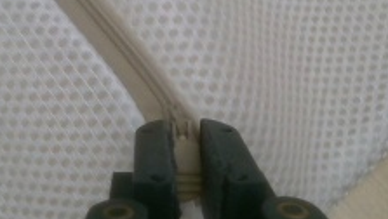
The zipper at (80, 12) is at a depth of 111 millimeters.
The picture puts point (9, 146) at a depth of 99 millimeters.
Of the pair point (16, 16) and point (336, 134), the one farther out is point (336, 134).
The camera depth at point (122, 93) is 98 millimeters.
